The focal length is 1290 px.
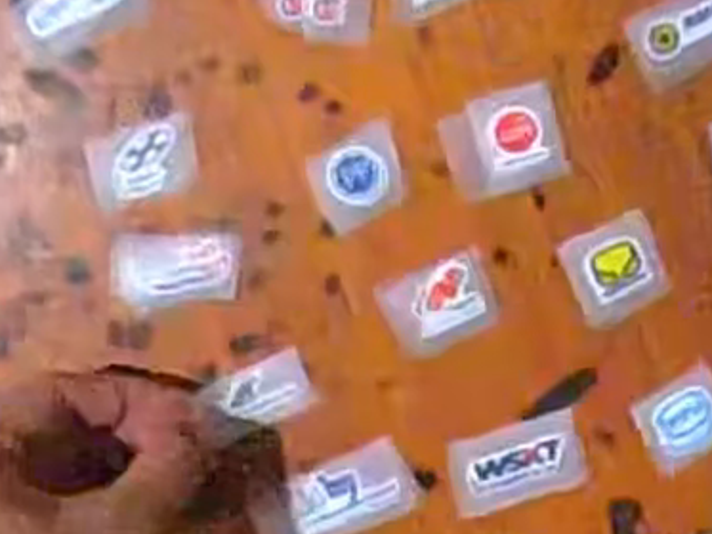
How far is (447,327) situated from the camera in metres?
0.447

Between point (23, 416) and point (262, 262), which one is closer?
point (23, 416)

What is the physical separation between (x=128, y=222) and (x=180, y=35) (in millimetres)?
66

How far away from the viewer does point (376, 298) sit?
1.470ft

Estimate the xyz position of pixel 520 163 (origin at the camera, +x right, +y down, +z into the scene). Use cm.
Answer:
(5.6, -3.6, 44.1)

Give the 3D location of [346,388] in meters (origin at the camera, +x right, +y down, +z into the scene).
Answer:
(-0.003, 0.042, 0.450)

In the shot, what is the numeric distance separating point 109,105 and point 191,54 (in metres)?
0.033

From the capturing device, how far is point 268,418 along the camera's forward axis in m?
0.449

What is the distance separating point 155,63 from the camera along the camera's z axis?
0.446 metres

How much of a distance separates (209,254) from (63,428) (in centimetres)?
7.9

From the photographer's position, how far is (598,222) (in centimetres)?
44.4

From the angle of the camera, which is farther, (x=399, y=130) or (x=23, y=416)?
(x=399, y=130)

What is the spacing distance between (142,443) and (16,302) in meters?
0.073

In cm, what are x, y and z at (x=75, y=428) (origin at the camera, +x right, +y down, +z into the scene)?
(-8.8, 5.1, 41.1)

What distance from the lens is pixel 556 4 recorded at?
1.440 feet

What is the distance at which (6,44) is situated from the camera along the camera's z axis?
1.463ft

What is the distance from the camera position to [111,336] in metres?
0.451

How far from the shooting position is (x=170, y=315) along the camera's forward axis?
1.470 feet

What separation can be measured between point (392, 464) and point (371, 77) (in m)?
0.134

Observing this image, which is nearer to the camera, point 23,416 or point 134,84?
point 23,416

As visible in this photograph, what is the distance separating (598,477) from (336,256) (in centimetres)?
12.0
